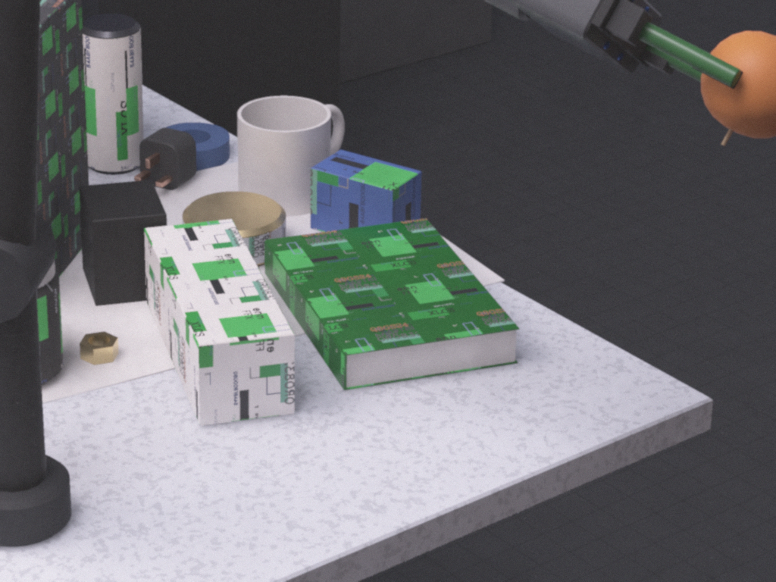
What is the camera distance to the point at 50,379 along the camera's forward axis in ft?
5.65

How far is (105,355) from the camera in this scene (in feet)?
5.75

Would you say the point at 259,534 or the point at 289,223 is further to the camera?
the point at 289,223

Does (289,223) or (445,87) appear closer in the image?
(289,223)

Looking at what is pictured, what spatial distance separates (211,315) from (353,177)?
0.28m

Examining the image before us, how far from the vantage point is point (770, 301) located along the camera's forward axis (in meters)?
3.49

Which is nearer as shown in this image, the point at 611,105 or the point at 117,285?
the point at 117,285

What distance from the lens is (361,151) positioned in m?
3.95

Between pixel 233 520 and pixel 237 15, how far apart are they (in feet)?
5.76

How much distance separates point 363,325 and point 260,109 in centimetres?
33.7

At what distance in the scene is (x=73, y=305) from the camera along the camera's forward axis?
6.039ft

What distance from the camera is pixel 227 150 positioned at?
2.09 metres

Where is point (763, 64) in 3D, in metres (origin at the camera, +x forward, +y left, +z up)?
(1.322, -0.212, 0.128)

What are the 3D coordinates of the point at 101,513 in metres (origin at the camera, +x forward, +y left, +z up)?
(1.575, 0.193, -0.149)

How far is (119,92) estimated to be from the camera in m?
2.03

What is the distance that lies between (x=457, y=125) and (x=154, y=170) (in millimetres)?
2061

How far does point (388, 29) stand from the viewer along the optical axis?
166.94 inches
